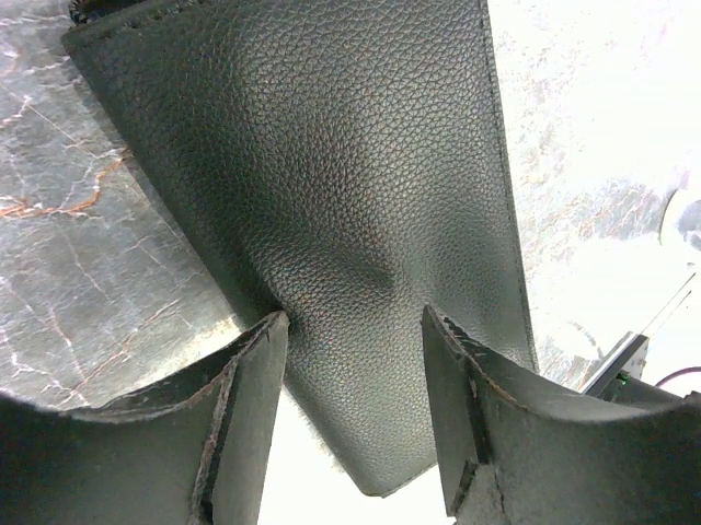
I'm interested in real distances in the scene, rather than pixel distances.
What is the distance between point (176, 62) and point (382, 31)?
0.06 metres

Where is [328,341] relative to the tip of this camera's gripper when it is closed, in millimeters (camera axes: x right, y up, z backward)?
(-9, -10, -12)

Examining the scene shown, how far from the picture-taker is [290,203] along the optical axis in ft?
0.45

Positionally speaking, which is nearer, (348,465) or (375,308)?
(375,308)

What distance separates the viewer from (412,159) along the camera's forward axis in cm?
15.1

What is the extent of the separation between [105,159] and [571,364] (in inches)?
15.88

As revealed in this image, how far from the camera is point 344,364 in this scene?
6.63 inches

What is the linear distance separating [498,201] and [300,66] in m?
0.10

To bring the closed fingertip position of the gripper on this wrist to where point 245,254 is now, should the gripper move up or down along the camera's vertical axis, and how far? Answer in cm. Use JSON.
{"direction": "up", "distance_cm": 2.2}

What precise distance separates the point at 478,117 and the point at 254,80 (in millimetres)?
83

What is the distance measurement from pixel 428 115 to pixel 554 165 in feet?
0.56

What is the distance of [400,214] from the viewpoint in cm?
15.6

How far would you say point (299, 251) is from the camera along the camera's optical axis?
0.469ft

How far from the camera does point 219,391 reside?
0.08 meters

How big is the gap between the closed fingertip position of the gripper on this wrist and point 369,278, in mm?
18

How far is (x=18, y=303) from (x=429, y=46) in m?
0.14

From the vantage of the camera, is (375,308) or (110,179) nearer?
(110,179)

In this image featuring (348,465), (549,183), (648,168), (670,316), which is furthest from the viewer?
(670,316)

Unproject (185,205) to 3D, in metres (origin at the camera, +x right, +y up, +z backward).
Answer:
(-0.050, 0.017, -0.126)

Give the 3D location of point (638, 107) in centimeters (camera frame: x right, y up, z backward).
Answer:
(23.1, 12.9, -34.9)

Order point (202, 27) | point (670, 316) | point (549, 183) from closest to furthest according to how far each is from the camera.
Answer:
point (202, 27) → point (549, 183) → point (670, 316)

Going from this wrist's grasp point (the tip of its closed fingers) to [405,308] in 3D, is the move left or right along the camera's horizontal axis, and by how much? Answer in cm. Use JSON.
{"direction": "right", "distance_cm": 2.1}

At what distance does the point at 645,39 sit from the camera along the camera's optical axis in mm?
327

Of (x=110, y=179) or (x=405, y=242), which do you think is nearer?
(x=110, y=179)

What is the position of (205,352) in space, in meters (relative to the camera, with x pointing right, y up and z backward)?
(-0.054, -0.032, -0.152)

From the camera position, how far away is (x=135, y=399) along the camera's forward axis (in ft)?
0.24

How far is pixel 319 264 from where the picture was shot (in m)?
0.15
